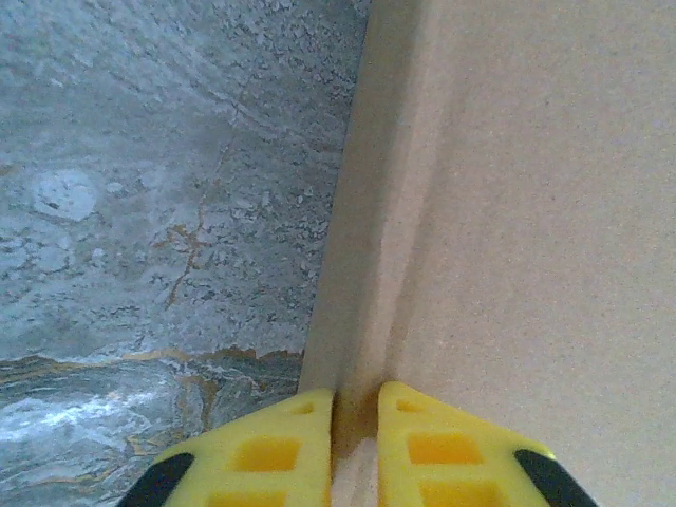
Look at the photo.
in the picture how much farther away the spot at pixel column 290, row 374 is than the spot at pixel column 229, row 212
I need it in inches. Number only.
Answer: 1.2
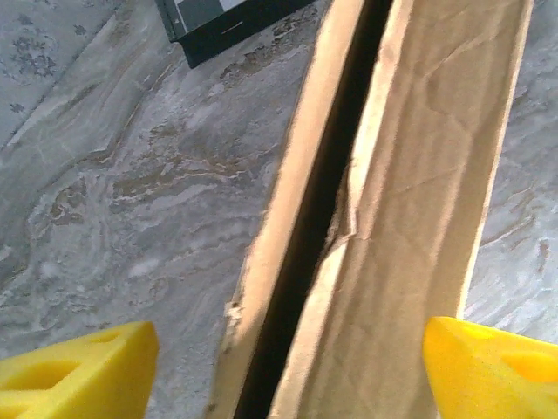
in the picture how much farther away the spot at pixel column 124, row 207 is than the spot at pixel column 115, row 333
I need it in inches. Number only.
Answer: 10.1
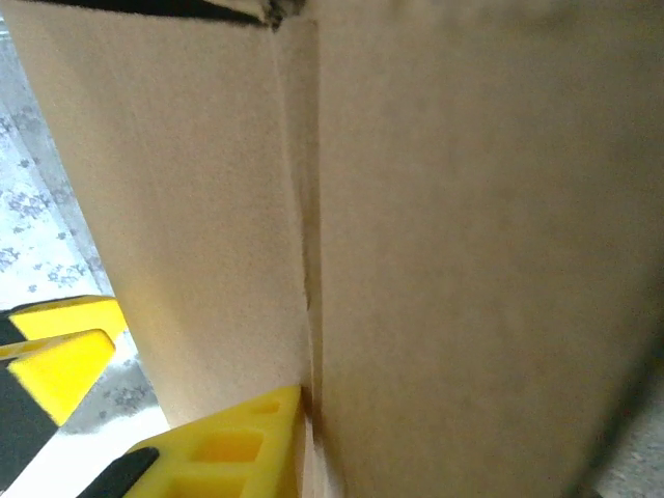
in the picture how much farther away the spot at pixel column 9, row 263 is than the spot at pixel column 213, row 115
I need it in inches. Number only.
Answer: 19.8
